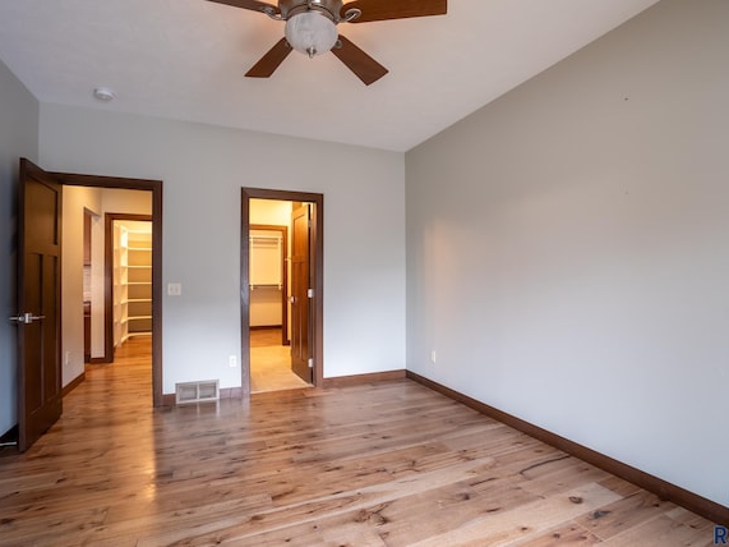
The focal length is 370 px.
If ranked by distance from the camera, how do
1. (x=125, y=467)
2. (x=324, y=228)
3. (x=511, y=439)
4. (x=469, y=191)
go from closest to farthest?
(x=125, y=467)
(x=511, y=439)
(x=469, y=191)
(x=324, y=228)

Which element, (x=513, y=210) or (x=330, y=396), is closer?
(x=513, y=210)

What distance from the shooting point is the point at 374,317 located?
14.9 ft

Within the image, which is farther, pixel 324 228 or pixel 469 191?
pixel 324 228

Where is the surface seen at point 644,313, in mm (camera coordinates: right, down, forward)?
(1663, 240, 2224)

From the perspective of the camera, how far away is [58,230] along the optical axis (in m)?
3.28

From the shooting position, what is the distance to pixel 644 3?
2.14 m

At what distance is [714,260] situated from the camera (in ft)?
6.30

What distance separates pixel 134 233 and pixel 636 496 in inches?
358

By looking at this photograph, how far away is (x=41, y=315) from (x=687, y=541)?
4419mm

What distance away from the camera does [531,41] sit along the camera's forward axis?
248 centimetres

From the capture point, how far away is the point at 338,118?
365 cm

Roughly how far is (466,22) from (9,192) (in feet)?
11.4

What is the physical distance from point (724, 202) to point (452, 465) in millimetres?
2139

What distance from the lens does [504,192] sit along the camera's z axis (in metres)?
3.21

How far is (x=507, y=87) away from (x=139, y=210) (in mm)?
5264

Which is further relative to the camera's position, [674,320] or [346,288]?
[346,288]

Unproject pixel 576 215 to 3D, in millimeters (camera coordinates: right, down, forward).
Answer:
(1484, -406, 2618)

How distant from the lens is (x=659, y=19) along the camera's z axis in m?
2.14

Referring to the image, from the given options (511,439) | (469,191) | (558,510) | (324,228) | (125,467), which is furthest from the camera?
(324,228)

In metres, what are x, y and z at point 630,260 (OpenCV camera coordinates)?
(1.63, -0.08, 2.30)

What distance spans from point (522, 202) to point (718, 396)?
1729 mm

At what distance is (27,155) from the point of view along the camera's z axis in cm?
310
